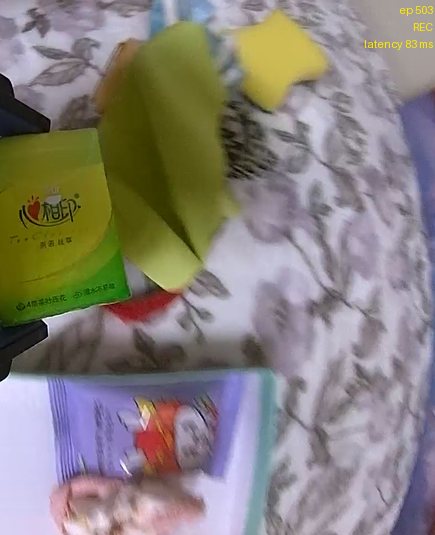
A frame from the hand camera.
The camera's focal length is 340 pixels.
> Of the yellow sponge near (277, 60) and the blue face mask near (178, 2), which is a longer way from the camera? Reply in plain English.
The yellow sponge is farther.
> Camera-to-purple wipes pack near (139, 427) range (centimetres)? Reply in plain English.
Roughly 15 cm from the viewpoint.
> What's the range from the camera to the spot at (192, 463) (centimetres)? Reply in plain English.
Roughly 15 cm from the viewpoint.
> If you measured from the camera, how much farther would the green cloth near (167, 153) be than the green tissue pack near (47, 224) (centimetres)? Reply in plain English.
Around 7 cm deeper.
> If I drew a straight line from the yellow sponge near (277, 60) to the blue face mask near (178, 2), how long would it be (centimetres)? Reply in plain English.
Roughly 13 cm in a straight line.
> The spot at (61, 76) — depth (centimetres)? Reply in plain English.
Looks like 18 cm.
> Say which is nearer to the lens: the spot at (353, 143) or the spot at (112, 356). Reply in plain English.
I'd say the spot at (112, 356).
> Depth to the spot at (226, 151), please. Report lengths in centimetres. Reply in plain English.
Looks like 18 cm.
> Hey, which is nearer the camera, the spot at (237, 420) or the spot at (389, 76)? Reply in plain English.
Pretty sure it's the spot at (237, 420).
